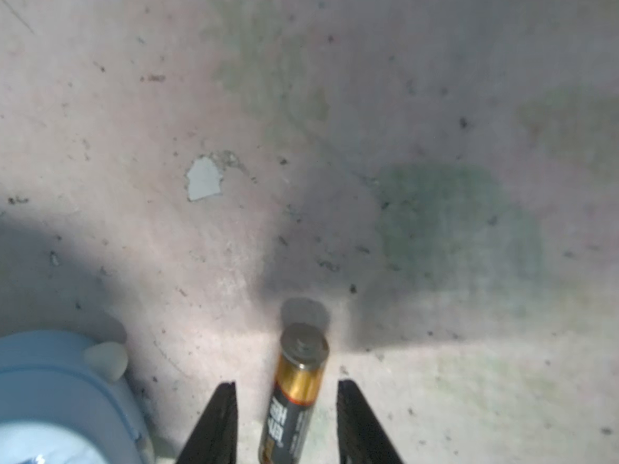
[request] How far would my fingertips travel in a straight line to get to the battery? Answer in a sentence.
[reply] I estimate 1 cm.
